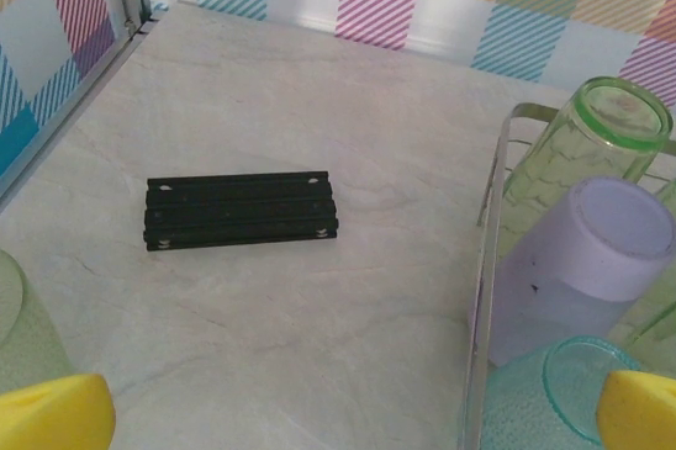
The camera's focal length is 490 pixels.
Which of the black block located at 241,211 or the teal cup located at 543,425 would a ball rolled straight from the camera at constant speed take longer to hit, if aimed at each in turn?
a: the teal cup
b: the black block
b
Suppose the black block located at 241,211 leans over sideways onto the teal cup located at 543,425. Which side of the black block located at 241,211 should be propped, right or left, camera's view?
a: right
b: left
a
If every pixel's x is replaced by the image width minus x, which side of the teal cup located at 543,425 does the black block located at 241,211 land on, left or right?
a: left
b: right
b
Which of the teal cup located at 543,425 or the black block located at 241,211 survives longer if the picture is cropped upward from its bottom?
a: the black block
b: the teal cup
a
Scanning the photo bottom row first and moving up, which gets encountered later, the lavender cup located at 580,253 or the teal cup located at 543,425?
a: the lavender cup
b: the teal cup
a
Suppose you list the objects from nearest to farthest relative to the camera. Is the teal cup located at 543,425 listed later than the black block located at 241,211?
a: yes
b: no
b
